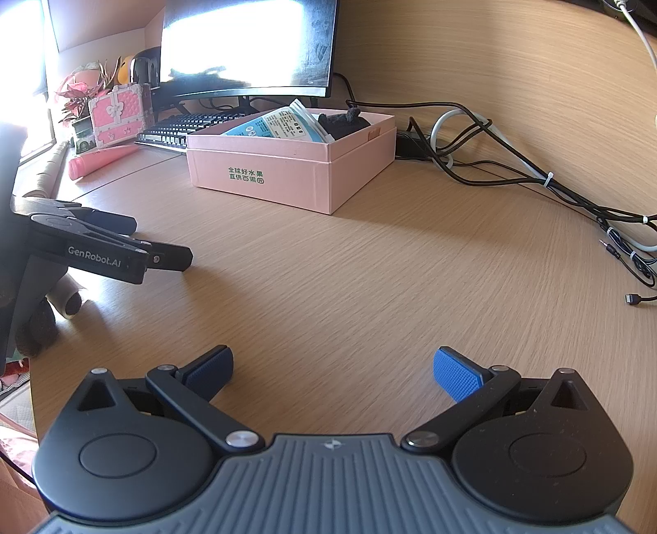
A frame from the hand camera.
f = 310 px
the light-blue pouch at x=275, y=125 camera distance - 30.0cm
camera range to the pink cardboard box at x=288, y=173 - 27.2cm
the black keyboard at x=193, y=123 range from camera - 52.3cm
the dark monitor at x=251, y=41 distance from the pink tube at x=103, y=160 - 40.0cm
